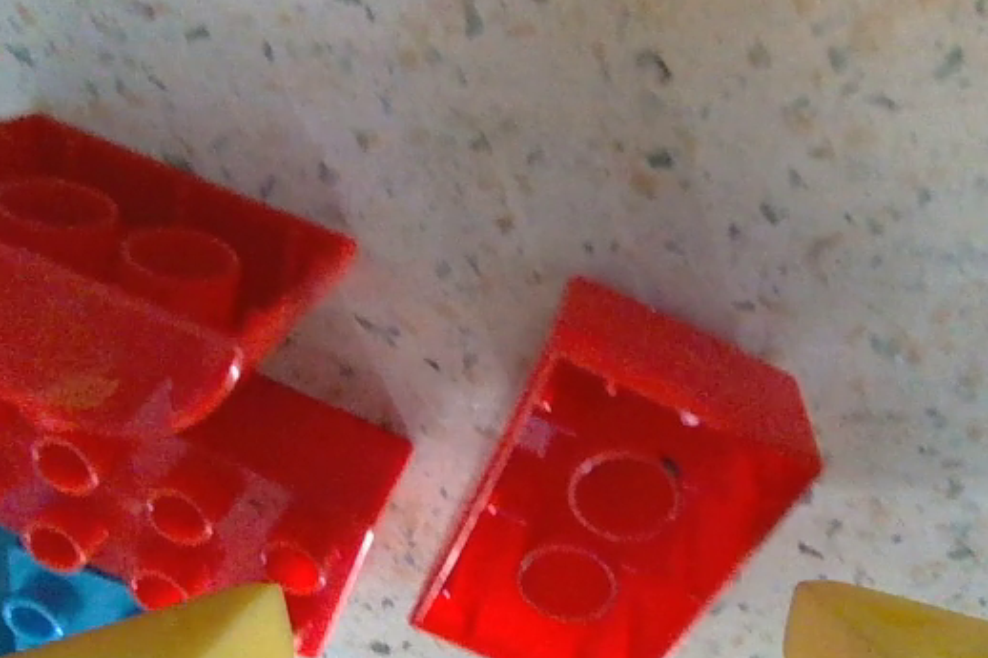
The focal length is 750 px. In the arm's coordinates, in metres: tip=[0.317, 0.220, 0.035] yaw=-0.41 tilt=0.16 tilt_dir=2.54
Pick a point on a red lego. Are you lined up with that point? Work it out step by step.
Red lego: at (657, 451)
Going straight down, the gripper lands at: (538, 612)
Gap right in the picture ~ 0.014 m
Gap up in the picture ~ 0.023 m
Picture right, in the arm's axes = (cos(yaw), sin(yaw)) = (cos(-0.41), sin(-0.41)) = (0.917, -0.399)
Picture up, in the arm's axes = (-sin(yaw), cos(yaw)) = (0.399, 0.917)
Move = gap right * picture right + gap up * picture up = 0.014 * (0.917, -0.399) + 0.023 * (0.399, 0.917) = (0.022, 0.016) m
Target = tip + move = (0.317, 0.220) + (0.022, 0.016) = (0.339, 0.236) m
Distance to move = sqrt(0.022**2 + 0.016**2) = 0.027 m
Lined up (within 0.02 m)? 0.027 >= 0.02, so no
